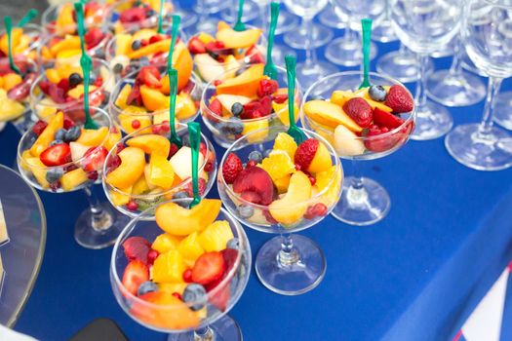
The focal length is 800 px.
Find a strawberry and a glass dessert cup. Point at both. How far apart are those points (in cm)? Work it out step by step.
Strawberry: pixel (135, 276), depth ≈ 55.3 cm
Glass dessert cup: pixel (282, 202), depth ≈ 58.3 cm
Gap in the image plane ≈ 11.5 cm
Depth gap = 58.3 − 55.3 = 3.0 cm
Straight-line distance = √(gap in the image plane² + depth gap²) = √(11.5² + 3.0²) = 11.9 cm
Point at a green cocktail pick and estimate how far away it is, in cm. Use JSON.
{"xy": [292, 99], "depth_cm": 65.7}
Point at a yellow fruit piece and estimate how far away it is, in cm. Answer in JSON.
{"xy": [187, 216], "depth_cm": 57.9}
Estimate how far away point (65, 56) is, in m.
0.874
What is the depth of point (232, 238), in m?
0.570
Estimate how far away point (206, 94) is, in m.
0.749
